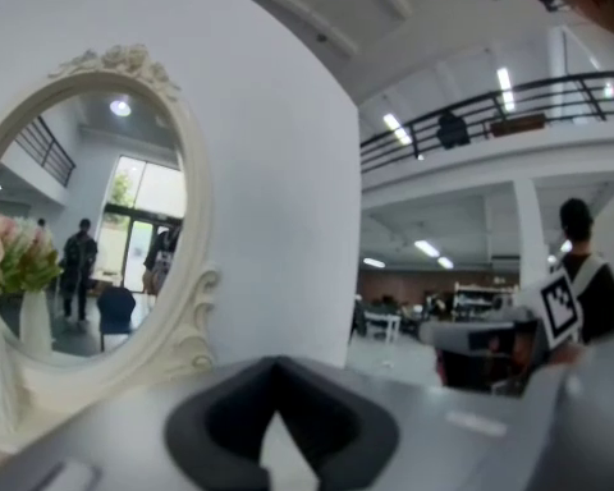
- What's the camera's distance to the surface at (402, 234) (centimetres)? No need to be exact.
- 428 cm.
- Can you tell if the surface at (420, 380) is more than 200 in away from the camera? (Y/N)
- N.
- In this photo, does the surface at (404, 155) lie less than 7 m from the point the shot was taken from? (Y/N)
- Y.
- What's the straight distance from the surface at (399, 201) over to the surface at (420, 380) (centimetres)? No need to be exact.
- 286 cm.
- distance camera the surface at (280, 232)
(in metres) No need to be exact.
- 0.49 m.
